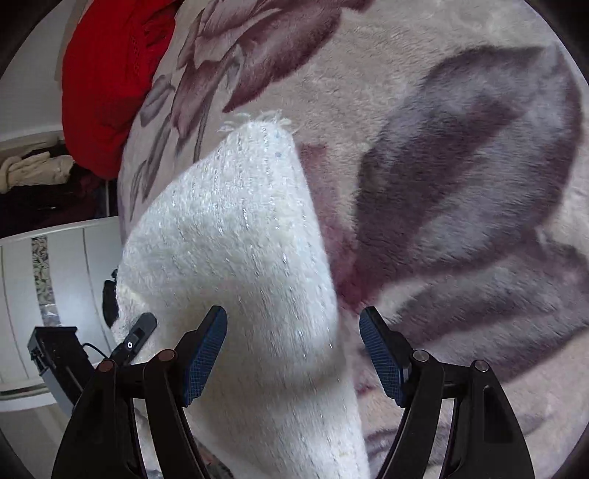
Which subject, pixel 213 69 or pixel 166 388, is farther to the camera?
pixel 213 69

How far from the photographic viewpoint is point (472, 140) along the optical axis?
2.95 inches

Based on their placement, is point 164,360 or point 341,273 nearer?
point 164,360

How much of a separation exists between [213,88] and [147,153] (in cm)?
28.1

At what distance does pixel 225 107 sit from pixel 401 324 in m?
0.248

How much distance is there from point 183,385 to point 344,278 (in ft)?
0.358

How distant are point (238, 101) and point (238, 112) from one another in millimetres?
13

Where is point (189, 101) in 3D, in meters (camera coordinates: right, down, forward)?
(-0.146, -0.217, 0.251)

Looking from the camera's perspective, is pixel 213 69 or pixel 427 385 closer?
pixel 427 385

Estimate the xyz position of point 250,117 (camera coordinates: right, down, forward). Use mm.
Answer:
(-36, -118, 174)

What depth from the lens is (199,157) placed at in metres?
0.234

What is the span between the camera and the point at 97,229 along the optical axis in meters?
1.074

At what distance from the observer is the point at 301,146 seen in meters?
0.145

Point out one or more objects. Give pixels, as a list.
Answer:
- white cabinet [62,258]
- white knit garment [239,235]

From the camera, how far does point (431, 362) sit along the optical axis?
0.206ft

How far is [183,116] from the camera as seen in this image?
0.265 m

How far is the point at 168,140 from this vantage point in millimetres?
304

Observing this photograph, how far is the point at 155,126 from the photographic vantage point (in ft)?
1.152
